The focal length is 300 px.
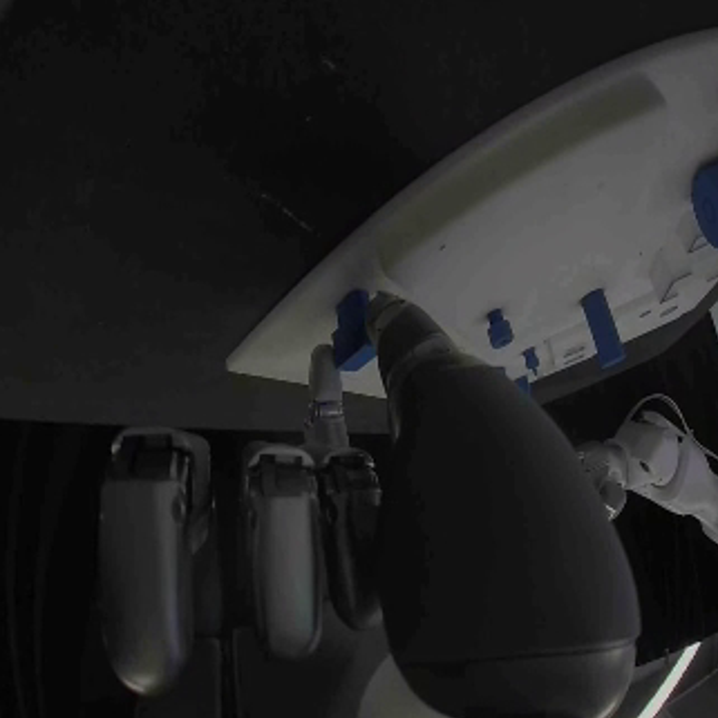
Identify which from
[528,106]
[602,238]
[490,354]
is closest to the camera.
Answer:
[528,106]

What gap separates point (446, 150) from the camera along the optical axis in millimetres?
94

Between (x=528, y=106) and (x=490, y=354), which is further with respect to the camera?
(x=490, y=354)

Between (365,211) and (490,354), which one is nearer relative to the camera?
(365,211)

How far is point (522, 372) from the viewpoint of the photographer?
0.331 meters

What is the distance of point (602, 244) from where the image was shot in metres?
0.111

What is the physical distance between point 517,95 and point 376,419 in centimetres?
33.7

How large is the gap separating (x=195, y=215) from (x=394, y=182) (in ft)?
0.231

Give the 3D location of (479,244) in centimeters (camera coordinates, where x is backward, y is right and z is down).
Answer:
(-10.4, 4.4, -3.5)

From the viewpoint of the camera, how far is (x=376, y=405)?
32.4 cm

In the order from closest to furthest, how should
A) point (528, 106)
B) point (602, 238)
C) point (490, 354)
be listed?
point (528, 106)
point (602, 238)
point (490, 354)

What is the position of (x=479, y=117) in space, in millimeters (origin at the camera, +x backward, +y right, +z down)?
(-83, 37, -65)

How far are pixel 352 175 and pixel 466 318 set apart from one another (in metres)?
0.086

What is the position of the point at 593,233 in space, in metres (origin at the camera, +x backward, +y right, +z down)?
(-0.103, 0.100, -0.048)

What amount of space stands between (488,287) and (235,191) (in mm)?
108

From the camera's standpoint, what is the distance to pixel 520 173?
80 millimetres

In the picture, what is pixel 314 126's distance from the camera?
8.1cm

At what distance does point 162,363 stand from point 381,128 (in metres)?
0.154

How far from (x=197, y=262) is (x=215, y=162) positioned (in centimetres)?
4.0

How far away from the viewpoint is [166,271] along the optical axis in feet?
0.359

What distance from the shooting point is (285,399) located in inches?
9.93

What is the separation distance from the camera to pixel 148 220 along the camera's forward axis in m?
0.089

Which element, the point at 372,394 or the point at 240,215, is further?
the point at 372,394
